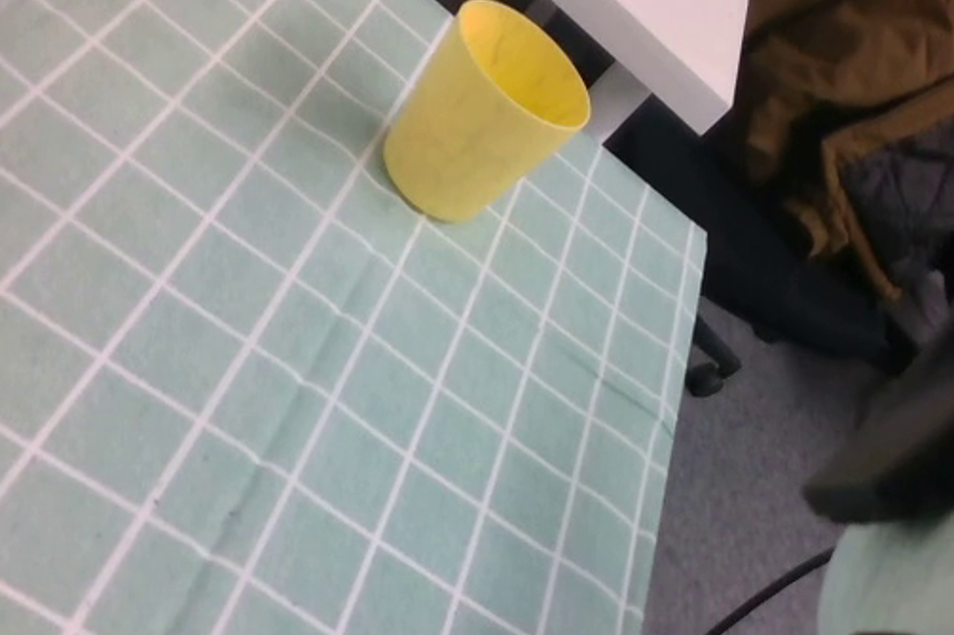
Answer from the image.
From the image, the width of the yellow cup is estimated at 3 inches.
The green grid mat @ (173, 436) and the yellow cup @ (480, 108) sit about 8 inches from each other.
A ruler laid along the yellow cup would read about 4 inches.
